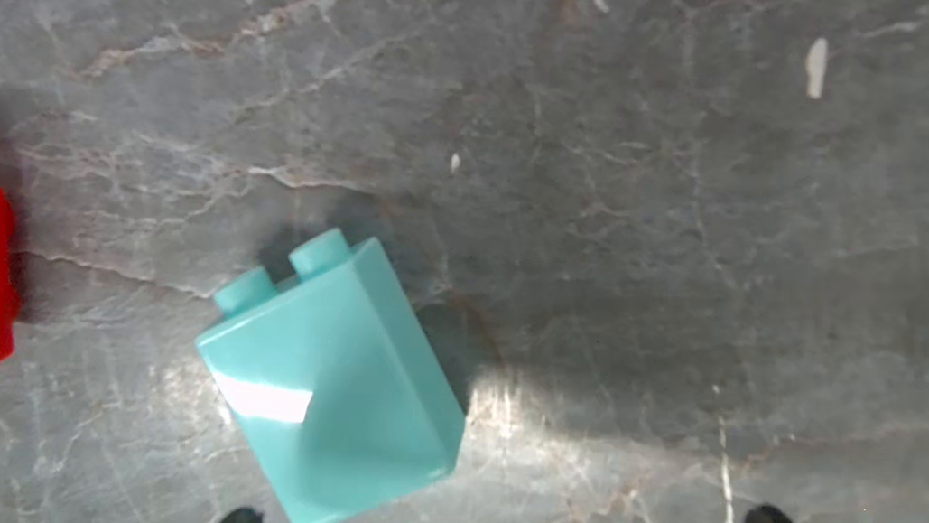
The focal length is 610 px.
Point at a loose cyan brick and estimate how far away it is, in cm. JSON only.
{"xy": [332, 383], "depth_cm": 10.1}
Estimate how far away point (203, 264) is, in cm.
11.7
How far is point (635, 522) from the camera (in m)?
0.118
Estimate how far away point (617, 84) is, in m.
0.103
